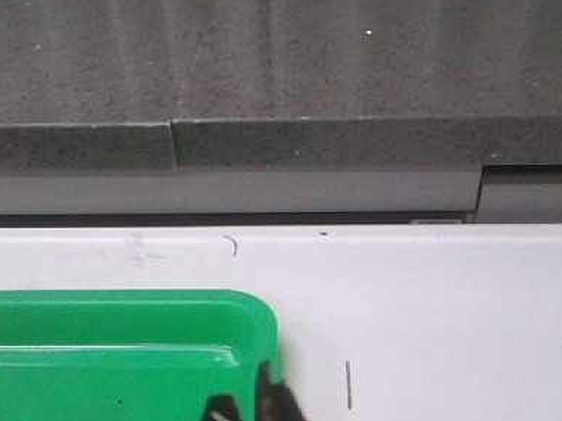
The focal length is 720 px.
What depth does the camera see pixel (250,377) at (millimeters)? Just the number.
Answer: 411
Work out which of pixel (359,418) and pixel (111,127) is closer to the camera.
Answer: pixel (359,418)
How long would a straight line from pixel (374,158) to pixel (528,290) be (millimeters)? Just the number.
Answer: 138
